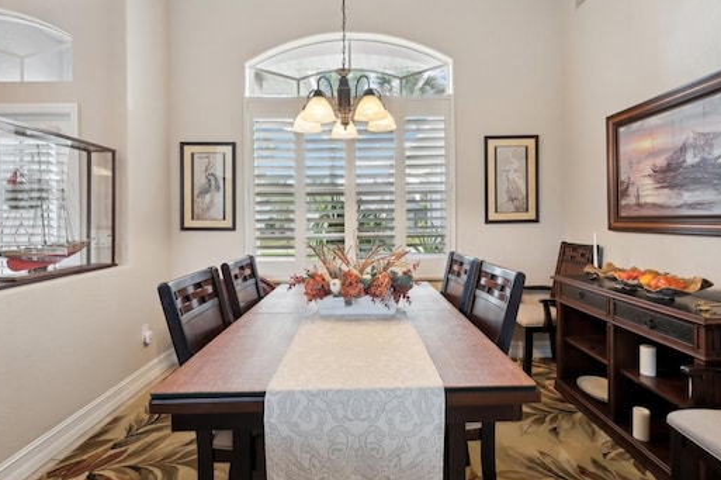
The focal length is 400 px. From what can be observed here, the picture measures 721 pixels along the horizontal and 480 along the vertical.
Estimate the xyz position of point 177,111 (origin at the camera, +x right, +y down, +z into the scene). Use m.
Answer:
(-1.64, -1.15, 3.41)

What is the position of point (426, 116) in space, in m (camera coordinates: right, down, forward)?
(0.59, -1.12, 3.53)

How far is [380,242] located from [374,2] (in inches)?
84.7

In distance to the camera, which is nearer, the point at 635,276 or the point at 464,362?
the point at 464,362

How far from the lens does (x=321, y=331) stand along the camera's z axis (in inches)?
66.2

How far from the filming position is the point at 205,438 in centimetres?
145

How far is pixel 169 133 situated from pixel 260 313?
228 centimetres

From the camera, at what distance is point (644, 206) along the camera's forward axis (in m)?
2.58

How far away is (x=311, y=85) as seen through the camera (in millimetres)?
3663

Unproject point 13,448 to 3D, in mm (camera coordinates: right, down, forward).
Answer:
(-1646, 981, 1863)

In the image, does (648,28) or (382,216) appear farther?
(382,216)

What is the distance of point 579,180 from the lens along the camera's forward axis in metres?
3.33

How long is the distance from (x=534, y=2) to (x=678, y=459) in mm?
3480

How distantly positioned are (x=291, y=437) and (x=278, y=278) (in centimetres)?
249

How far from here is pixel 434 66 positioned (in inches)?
143

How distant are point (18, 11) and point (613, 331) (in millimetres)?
4493

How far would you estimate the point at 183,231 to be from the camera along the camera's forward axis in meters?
3.49

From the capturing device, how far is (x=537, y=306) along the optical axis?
334 centimetres

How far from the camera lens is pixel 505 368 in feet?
4.25

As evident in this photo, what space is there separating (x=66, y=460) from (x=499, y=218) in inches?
135

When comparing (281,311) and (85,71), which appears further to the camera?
(85,71)

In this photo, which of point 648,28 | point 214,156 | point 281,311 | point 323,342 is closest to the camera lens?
point 323,342

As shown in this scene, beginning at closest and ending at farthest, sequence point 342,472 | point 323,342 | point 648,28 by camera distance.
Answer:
point 342,472 < point 323,342 < point 648,28
